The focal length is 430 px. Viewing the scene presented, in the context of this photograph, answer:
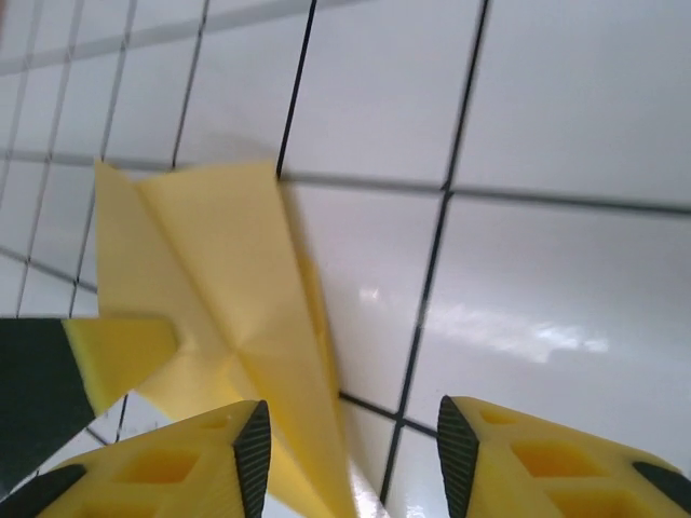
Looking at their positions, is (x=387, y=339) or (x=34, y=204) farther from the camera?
(x=34, y=204)

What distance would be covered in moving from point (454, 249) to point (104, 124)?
0.322 m

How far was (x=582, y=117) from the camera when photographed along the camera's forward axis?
0.514ft

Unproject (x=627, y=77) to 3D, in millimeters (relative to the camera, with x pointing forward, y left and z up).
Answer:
(150, -101, 66)

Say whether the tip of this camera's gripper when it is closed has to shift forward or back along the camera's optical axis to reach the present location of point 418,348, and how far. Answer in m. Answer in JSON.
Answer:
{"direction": "forward", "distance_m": 0.089}

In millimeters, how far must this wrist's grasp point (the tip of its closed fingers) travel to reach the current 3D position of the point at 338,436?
97

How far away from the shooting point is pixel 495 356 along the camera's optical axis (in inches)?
6.49

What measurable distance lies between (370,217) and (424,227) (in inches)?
1.10

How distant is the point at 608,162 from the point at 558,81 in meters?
0.038

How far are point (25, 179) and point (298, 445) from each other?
0.425m

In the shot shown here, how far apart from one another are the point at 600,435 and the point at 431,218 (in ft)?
0.332

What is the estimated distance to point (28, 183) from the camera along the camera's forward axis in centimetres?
42.3

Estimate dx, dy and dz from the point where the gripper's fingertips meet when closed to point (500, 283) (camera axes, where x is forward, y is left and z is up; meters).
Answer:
(0.074, -0.059, 0.027)

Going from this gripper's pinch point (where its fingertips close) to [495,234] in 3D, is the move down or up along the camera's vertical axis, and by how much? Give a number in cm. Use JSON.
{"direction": "up", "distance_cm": 4.6}

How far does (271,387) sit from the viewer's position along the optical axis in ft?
0.637

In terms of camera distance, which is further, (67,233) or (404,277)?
(67,233)

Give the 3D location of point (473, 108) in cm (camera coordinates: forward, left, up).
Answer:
(18.0, -5.4, 6.6)

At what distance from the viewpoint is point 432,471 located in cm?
17.3

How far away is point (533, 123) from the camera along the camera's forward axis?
16.6cm

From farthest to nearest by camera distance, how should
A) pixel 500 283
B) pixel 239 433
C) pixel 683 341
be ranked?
pixel 500 283
pixel 683 341
pixel 239 433

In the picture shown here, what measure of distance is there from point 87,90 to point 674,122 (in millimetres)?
425

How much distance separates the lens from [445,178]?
184mm

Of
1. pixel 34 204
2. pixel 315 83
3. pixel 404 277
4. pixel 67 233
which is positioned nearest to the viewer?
pixel 404 277

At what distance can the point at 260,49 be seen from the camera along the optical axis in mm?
257

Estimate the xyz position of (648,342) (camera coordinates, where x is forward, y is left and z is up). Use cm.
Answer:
(13.9, -10.0, -2.6)

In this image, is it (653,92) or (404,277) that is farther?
(404,277)

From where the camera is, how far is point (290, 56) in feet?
0.794
